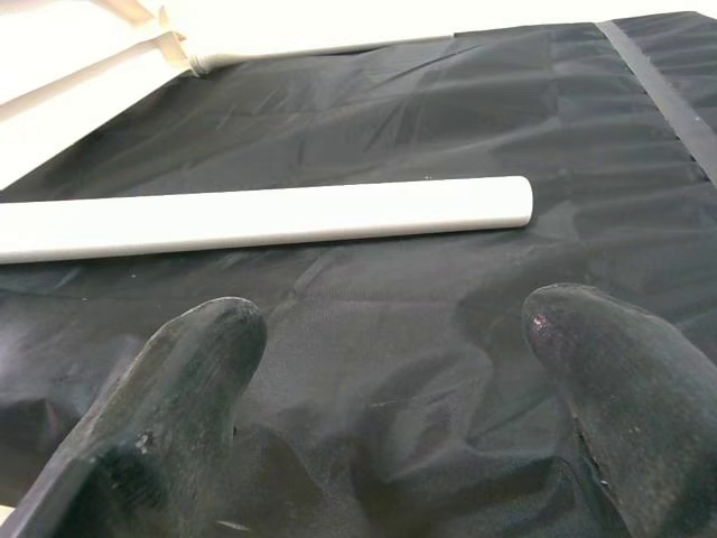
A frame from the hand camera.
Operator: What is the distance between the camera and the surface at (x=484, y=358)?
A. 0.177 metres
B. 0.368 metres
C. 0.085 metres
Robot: A
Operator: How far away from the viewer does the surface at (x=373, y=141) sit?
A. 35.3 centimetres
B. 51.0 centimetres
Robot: A
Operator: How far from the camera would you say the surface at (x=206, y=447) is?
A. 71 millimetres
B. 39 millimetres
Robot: A
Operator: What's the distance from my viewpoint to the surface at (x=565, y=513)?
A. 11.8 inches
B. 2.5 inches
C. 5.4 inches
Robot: C
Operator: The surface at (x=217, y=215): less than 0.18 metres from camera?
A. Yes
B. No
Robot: B
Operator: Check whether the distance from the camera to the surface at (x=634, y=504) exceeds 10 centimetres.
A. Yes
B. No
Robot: B
